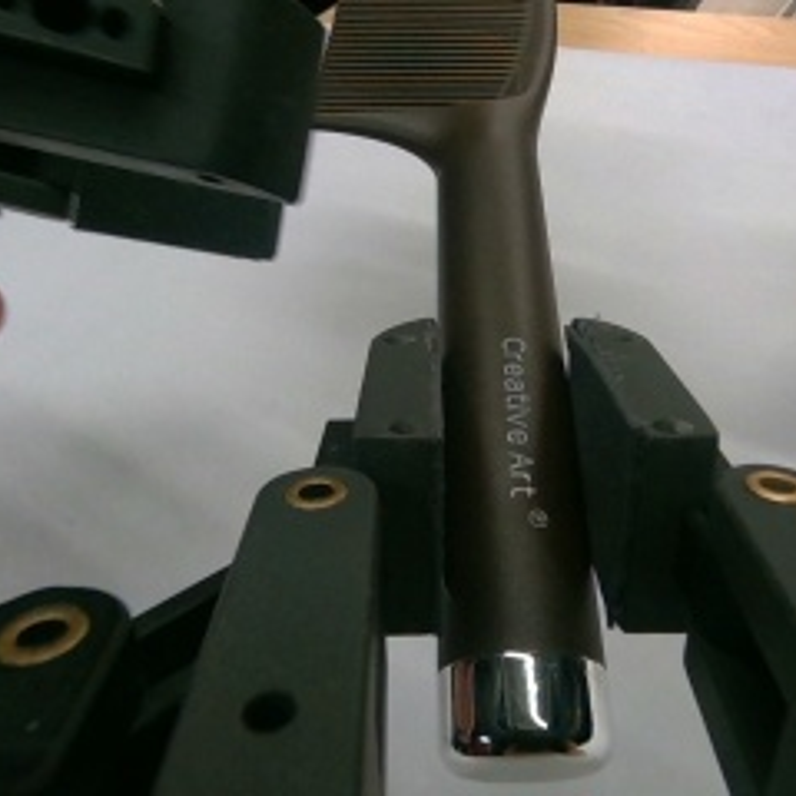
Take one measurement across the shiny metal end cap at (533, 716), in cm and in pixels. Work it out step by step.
Real size ≈ 1.7 cm
Opposite edges: (446, 716), (605, 716)
Apparent size = 605 - 446 = 159 px
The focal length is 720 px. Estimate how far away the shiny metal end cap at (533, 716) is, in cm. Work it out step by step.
Depth = focal length · real size / apparent size = 720 · 1.7 / 159 = 7.7 cm
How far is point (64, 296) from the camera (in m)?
0.286
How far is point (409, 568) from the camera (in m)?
0.078
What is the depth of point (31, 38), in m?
0.080
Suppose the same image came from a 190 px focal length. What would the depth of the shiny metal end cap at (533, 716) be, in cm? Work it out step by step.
Depth = focal length · real size / apparent size = 190 · 1.7 / 159 = 2.0 cm
